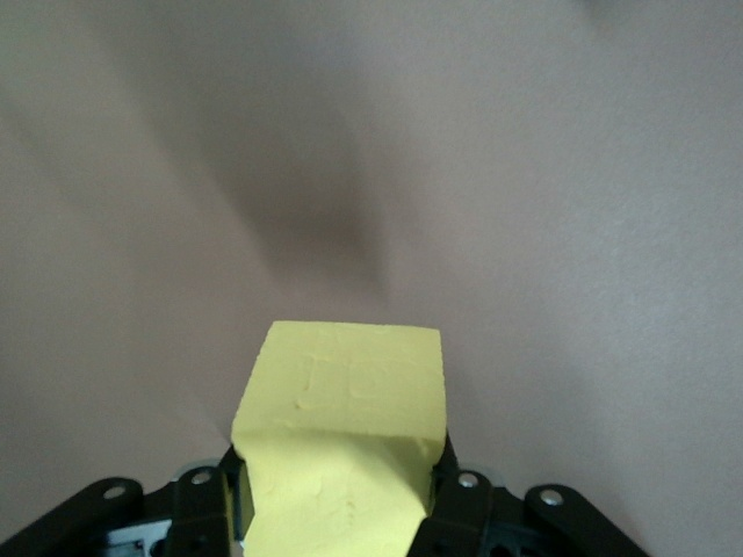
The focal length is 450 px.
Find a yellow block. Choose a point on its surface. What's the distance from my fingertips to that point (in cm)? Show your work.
Where the fingertips would meet: pixel (346, 453), depth ≈ 16.4 cm
Yellow block: pixel (339, 428), depth ≈ 12.1 cm
Ahead = object depth − fingertip depth = 12.1 − 16.4 = -4.3 cm
Right of the fingertips ≈ 0.1 cm
Down from the fingertips ≈ -2.3 cm
Total distance = √(ahead² + right² + down²) = √((-4.3)² + 0.1² + (-2.3)²) = 4.9 cm
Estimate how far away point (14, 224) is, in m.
0.315
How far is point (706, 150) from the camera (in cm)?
21.2
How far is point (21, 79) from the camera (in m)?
0.273
